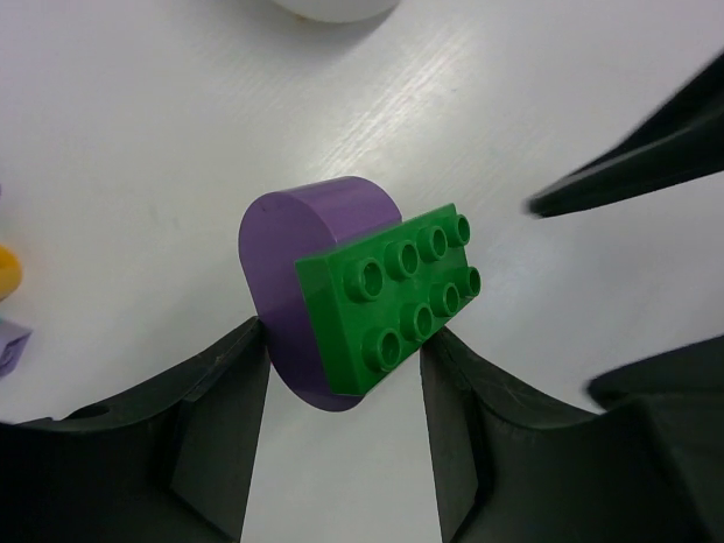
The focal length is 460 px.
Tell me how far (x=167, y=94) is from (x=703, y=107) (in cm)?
31.1

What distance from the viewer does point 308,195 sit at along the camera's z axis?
0.117 metres

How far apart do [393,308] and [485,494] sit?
0.151 ft

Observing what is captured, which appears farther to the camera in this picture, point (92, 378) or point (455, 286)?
point (92, 378)

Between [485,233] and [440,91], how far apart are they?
117 millimetres

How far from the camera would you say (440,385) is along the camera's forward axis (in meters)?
0.110

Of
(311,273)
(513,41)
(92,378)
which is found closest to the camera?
(311,273)

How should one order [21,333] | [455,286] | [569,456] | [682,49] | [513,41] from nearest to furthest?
1. [569,456]
2. [455,286]
3. [21,333]
4. [513,41]
5. [682,49]

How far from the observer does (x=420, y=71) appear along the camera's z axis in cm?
34.8

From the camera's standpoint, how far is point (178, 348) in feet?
1.095

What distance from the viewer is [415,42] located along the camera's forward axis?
34.5 cm

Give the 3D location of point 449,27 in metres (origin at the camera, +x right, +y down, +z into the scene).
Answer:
(0.067, -0.187, 0.349)

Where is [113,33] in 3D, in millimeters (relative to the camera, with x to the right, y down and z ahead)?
(-168, -161, 307)

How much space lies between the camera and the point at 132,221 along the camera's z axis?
0.320 m

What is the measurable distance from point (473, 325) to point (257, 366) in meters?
0.273

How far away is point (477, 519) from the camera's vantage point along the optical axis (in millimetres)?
76

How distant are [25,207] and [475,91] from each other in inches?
13.23

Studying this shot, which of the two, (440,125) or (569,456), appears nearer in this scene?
(569,456)

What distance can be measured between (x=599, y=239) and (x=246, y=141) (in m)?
0.301

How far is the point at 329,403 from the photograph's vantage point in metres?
0.129

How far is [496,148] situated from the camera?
1.196ft

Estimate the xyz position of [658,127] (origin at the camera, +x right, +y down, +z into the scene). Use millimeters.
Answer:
(79, -38, 120)

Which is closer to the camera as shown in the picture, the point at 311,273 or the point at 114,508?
the point at 114,508
